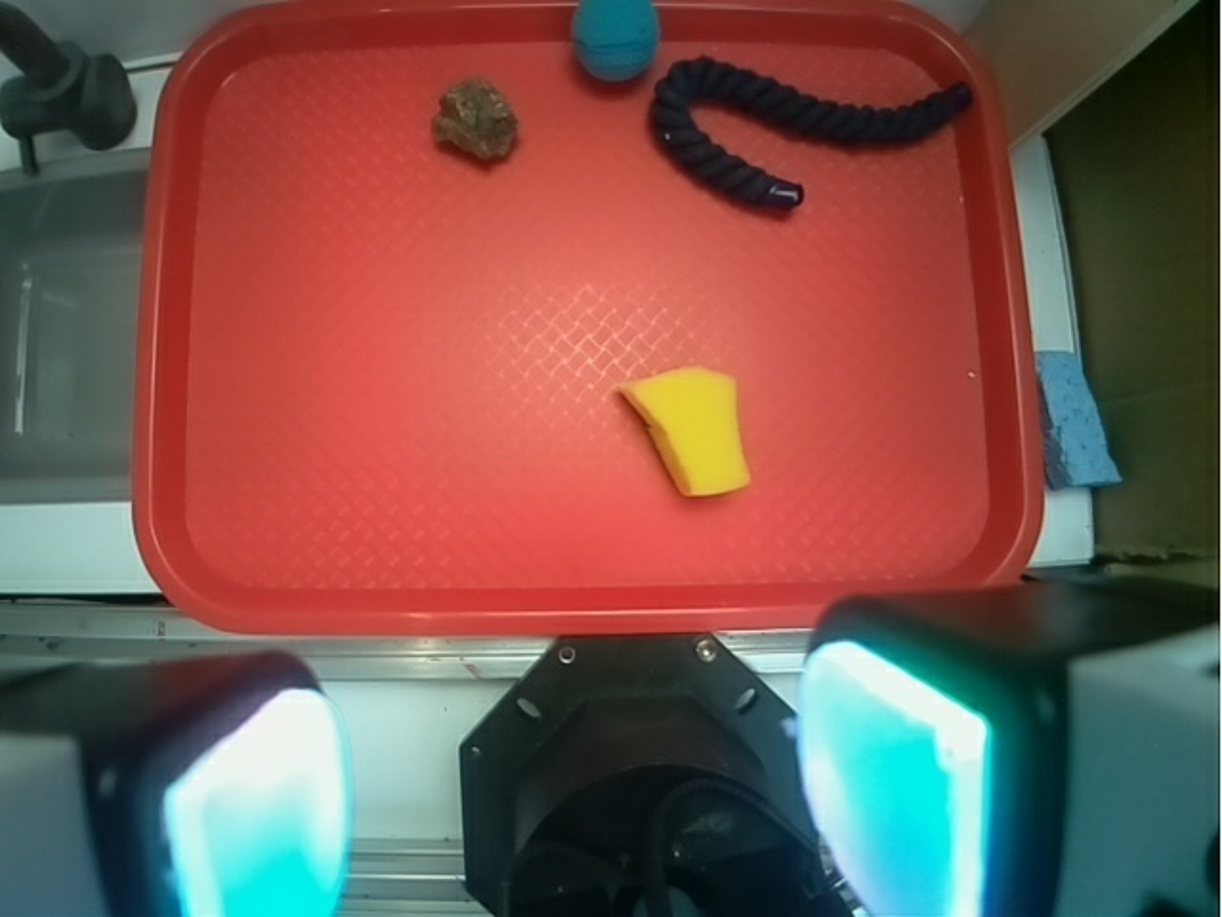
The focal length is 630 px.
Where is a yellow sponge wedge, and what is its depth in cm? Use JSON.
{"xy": [692, 430], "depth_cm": 27.1}
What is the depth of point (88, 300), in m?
0.293
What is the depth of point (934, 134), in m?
0.298
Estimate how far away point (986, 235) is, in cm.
29.0
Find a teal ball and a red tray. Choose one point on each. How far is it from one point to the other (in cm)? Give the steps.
Teal ball: at (615, 35), depth ≈ 26.7 cm
Red tray: at (575, 602), depth ≈ 27.5 cm
Difference across the image ≈ 24.9 cm
Depth difference = 27.5 − 26.7 = 0.8 cm
Straight-line distance = √(difference across the image² + depth difference²) = √(24.9² + 0.8²) = 24.9 cm
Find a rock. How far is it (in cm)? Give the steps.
Location: (474, 119)
Edge pixels: (438, 101), (518, 137)
Span in pixels = √((518 − 438)² + (137 − 101)²) = 88 px
Actual span ≈ 3.9 cm
Depth = focal length × actual span ÷ span in pixels = 630 × 3.9 ÷ 88 = 27.9 cm
